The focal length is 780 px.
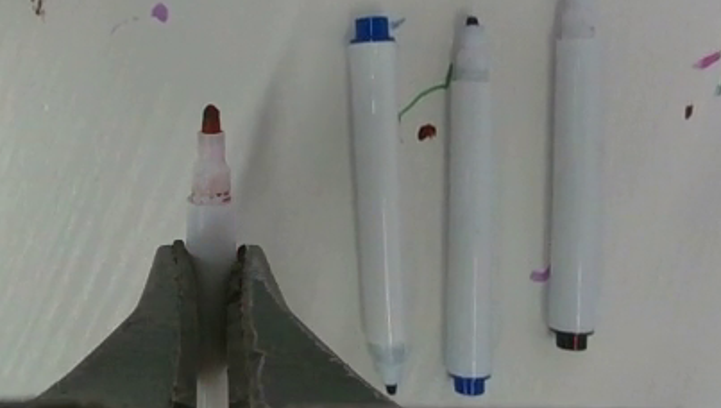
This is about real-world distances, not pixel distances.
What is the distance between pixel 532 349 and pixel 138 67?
0.371 ft

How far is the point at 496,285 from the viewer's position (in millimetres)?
188

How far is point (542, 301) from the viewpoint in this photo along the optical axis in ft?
0.634

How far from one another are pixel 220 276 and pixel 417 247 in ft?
0.222

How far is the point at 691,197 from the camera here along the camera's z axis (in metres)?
0.200

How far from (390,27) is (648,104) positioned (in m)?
0.065

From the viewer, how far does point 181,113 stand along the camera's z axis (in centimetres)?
16.6

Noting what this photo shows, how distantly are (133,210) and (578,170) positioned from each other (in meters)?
0.101

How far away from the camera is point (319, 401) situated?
0.260 ft

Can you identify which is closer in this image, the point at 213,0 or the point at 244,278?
the point at 244,278

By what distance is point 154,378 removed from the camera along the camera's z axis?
82 mm

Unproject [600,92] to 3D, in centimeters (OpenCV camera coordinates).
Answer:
(5.3, -2.5, 18.5)

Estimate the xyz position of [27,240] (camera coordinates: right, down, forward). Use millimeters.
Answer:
(-73, 8, 160)

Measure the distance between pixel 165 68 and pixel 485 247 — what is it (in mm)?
82

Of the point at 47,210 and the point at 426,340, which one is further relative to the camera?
the point at 426,340

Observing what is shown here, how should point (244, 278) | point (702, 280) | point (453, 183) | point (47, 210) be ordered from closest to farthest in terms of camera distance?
point (244, 278)
point (47, 210)
point (453, 183)
point (702, 280)

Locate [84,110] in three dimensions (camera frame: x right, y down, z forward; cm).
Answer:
(-6.0, -2.0, 16.0)

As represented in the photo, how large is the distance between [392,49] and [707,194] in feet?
0.287

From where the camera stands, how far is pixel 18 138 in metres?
0.157

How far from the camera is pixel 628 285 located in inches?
7.82

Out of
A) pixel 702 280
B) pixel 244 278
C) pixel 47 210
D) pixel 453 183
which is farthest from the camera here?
pixel 702 280

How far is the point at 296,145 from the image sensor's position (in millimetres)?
173

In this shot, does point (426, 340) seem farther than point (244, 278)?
Yes
